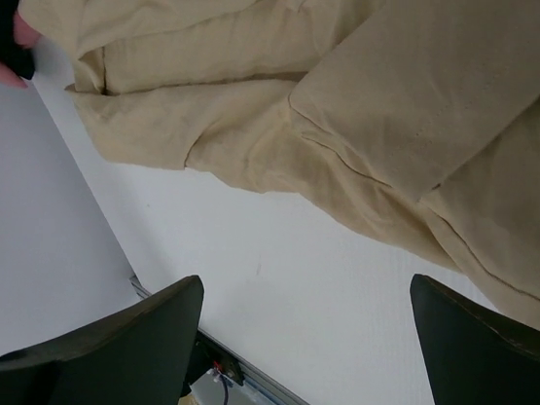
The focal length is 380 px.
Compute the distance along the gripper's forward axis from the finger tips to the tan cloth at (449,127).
47 millimetres in the pointing direction.
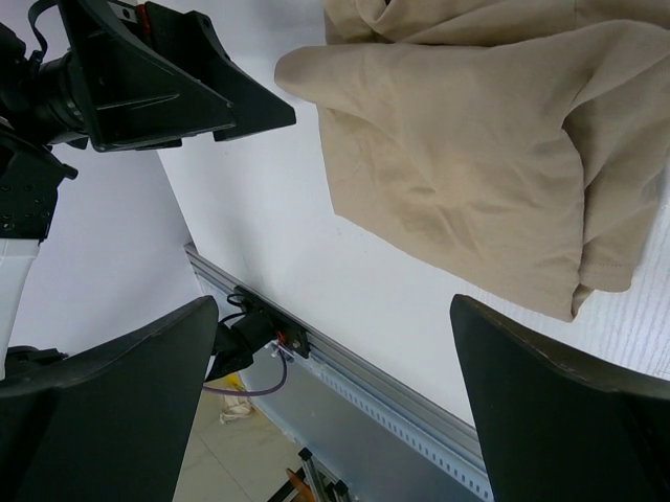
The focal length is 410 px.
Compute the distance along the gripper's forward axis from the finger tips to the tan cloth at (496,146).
78 millimetres in the pointing direction.
